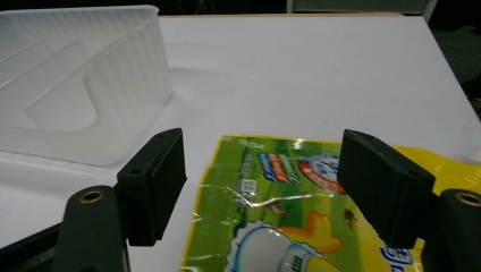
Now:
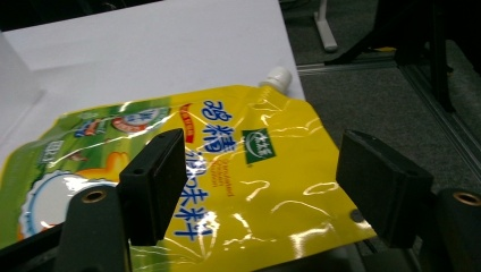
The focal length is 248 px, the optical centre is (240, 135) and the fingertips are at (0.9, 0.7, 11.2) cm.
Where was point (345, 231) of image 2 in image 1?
out of view
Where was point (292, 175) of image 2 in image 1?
out of view
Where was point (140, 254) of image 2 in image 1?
out of view
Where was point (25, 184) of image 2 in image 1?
[227, 228]
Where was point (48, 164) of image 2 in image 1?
[247, 209]
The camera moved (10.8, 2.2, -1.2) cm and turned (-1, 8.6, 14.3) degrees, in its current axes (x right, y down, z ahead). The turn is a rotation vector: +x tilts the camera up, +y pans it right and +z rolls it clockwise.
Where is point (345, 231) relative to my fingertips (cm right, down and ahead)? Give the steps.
Same point in image 1: out of view, so can't triangulate
Depth by eye ≈ 12.1 cm
Right of the camera = (x - centre x) * depth / focal length = (345 - 240) * 12.1 / 248 = 5.1 cm
Down from the camera = (y - centre y) * depth / focal length = (231 - 135) * 12.1 / 248 = 4.7 cm
From the fingertips = (right, down, depth) - fingertips = (5.1, 4.7, 12.1) - (0.9, 0.7, 11.2) = (4.2, 4.0, 0.9) cm
Between the fingers? no
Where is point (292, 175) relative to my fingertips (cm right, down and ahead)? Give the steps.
Same point in image 1: out of view, so can't triangulate
Depth by eye ≈ 14.8 cm
Right of the camera = (x - centre x) * depth / focal length = (292 - 240) * 14.8 / 248 = 3.1 cm
Down from the camera = (y - centre y) * depth / focal length = (175 - 135) * 14.8 / 248 = 2.4 cm
From the fingertips = (right, down, depth) - fingertips = (3.1, 2.4, 14.8) - (0.9, 0.7, 11.2) = (2.2, 1.7, 3.6) cm
Between the fingers? no
